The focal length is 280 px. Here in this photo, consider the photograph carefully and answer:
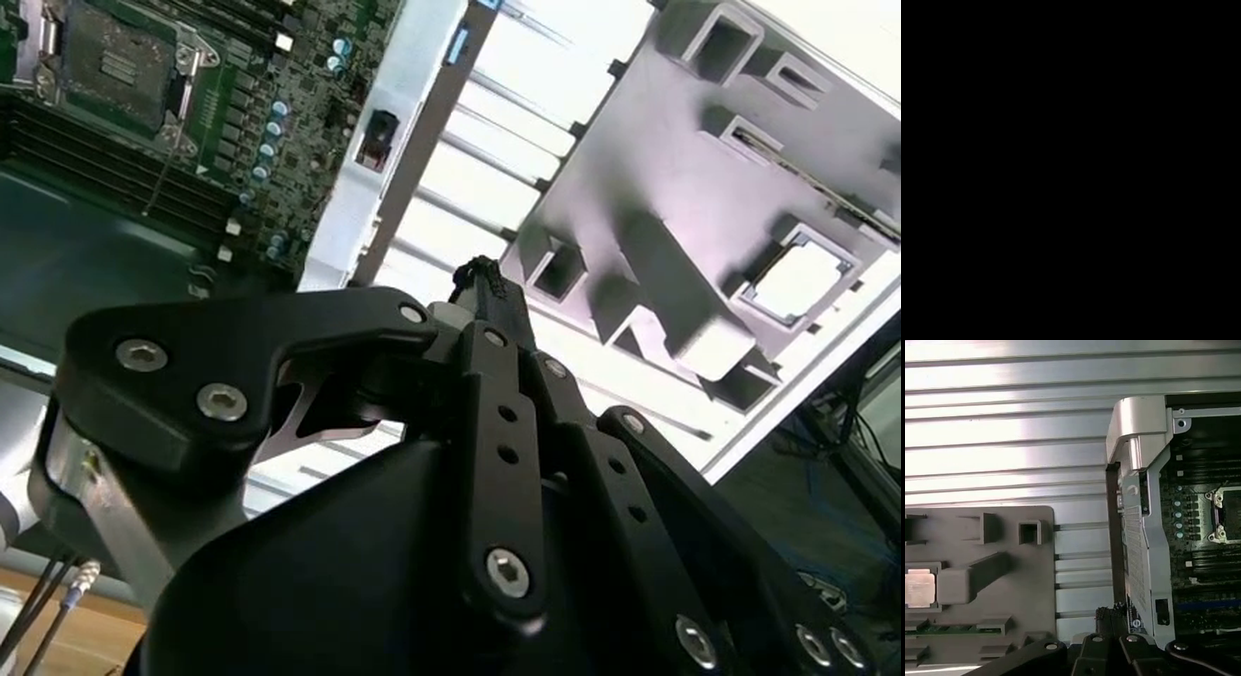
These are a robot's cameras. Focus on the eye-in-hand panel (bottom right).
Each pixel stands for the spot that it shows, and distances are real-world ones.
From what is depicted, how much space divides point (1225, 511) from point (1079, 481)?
19.8 cm

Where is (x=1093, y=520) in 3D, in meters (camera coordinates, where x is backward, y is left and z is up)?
(-0.381, -0.028, -0.017)

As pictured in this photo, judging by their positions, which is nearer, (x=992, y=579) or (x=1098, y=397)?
(x=992, y=579)

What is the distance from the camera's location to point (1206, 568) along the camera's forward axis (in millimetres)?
349

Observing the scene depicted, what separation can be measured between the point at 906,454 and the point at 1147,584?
1.200 ft

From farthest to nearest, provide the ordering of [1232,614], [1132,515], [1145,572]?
1. [1232,614]
2. [1132,515]
3. [1145,572]

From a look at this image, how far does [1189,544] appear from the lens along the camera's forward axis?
0.354 m

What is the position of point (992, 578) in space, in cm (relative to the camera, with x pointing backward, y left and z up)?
(-32.3, 9.2, -8.1)

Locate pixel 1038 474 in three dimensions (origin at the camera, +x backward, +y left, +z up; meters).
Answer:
(-0.387, 0.047, 0.046)

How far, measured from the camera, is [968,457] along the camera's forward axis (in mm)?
392

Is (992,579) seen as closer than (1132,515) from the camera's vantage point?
No

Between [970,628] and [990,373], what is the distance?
0.345 meters

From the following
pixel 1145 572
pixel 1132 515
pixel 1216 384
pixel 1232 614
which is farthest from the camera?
pixel 1216 384

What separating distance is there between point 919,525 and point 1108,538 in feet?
0.844

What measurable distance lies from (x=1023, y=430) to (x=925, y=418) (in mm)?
138

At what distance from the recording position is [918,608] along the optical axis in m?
0.368

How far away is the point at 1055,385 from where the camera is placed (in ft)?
1.278

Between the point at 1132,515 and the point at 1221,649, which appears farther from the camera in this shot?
the point at 1221,649

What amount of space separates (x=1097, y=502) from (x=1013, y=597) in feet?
0.556

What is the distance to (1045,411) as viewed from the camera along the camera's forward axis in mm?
389

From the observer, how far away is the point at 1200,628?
28.8 centimetres

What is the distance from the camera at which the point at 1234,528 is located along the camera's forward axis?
350mm

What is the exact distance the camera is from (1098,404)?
385 mm
